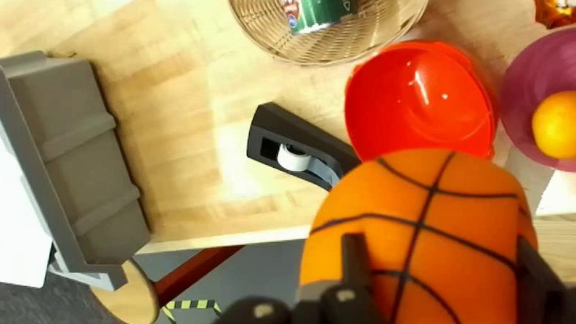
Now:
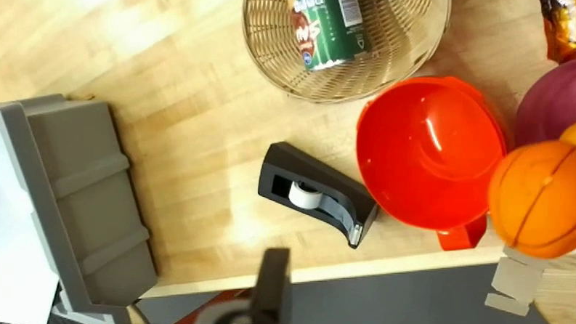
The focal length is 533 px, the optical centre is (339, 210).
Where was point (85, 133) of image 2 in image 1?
[68, 93]
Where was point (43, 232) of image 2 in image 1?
[34, 195]
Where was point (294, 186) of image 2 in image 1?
[282, 148]
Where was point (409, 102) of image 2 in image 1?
[396, 66]
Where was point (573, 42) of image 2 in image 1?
[561, 7]
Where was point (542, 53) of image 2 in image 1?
[531, 16]
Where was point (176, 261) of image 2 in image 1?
[169, 219]
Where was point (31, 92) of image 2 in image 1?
[10, 48]
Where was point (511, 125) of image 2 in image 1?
[499, 89]
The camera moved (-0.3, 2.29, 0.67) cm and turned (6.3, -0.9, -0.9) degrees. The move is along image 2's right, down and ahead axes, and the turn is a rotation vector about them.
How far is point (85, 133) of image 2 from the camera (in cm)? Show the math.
Match in image 1: (68, 93)
Lens distortion: small
With the camera's turn undone = (68, 93) rotated by (-6.3, 0.9, 0.9) degrees = (85, 150)
Shift in y = 150 - 133 = 17 px
Pixels from centre = 150 - 210 = -60 px
Depth = (focal length * move down - pixels from centre * move ahead) / shift = (533 * 2.29 - (-60) * 0.67) / 17 = (1220.57 - (-40.2)) / 17 = 1260.77 / 17 = 74.2 cm
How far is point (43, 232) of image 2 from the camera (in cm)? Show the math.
Match in image 1: (34, 195)
Lens distortion: small
With the camera's turn undone = (34, 195) rotated by (-6.3, 0.9, 0.9) degrees = (44, 249)
Shift in y = 249 - 232 = 17 px
Pixels from centre = 249 - 210 = 39 px
Depth = (focal length * move down - pixels from centre * move ahead) / shift = (533 * 2.29 - 39 * 0.67) / 17 = (1220.57 - 26.13) / 17 = 1194.44 / 17 = 70.3 cm
